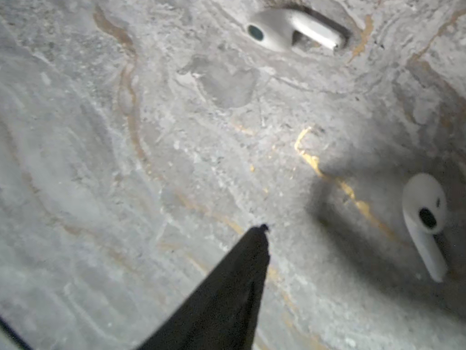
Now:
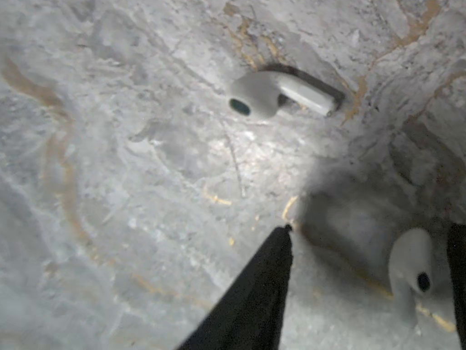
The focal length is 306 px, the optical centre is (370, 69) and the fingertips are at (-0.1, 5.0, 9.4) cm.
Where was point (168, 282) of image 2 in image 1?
[201, 199]
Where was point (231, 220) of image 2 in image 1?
[252, 147]
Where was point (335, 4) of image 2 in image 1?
out of view
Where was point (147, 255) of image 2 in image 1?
[186, 174]
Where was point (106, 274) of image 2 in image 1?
[156, 188]
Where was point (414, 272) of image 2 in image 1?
[417, 208]
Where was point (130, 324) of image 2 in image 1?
[171, 233]
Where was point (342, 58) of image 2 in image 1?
out of view
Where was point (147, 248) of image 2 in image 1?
[186, 167]
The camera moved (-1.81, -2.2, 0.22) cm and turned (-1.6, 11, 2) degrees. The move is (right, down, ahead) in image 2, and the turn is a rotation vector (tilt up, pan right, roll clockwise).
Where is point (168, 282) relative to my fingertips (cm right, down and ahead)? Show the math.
Same point in image 1: (201, 199)
Lens distortion: small
Without the rotation = (201, 199) rotated by (1.6, -11, -2) degrees = (122, 214)
Parallax in y = 214 - 282 = -68 px
Pixels from centre = 214 - 69 = 145 px
Depth = (focal length * move down - pixels from centre * move ahead) / parallax = (306 * (-2.2) - 145 * 0.22) / (-68) = (-673.2 - 31.9) / (-68) = -705.1 / (-68) = 10.4 cm
Right of the camera ≈ -6.9 cm
Down from the camera ≈ 6.8 cm
Offset = (right, down, depth) - fingertips = (-6.9, 6.8, 10.4) - (-0.1, 5.0, 9.4) = (-6.8, 1.8, 1.0) cm
If I closed now, would that point be between the fingertips? no
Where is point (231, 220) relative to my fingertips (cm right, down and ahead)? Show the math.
Same point in image 1: (252, 147)
Lens distortion: small
Without the rotation = (252, 147) rotated by (1.6, -11, -2) degrees = (182, 151)
Parallax in y = 151 - 220 = -69 px
Pixels from centre = 151 - 69 = 82 px
Depth = (focal length * move down - pixels from centre * move ahead) / parallax = (306 * (-2.2) - 82 * 0.22) / (-69) = (-673.2 - 18.04) / (-69) = -691.24 / (-69) = 10.0 cm
Right of the camera ≈ -4.5 cm
Down from the camera ≈ 4.6 cm
Offset = (right, down, depth) - fingertips = (-4.5, 4.6, 10.0) - (-0.1, 5.0, 9.4) = (-4.4, -0.4, 0.6) cm
If I closed now, would that point be between the fingertips? maybe
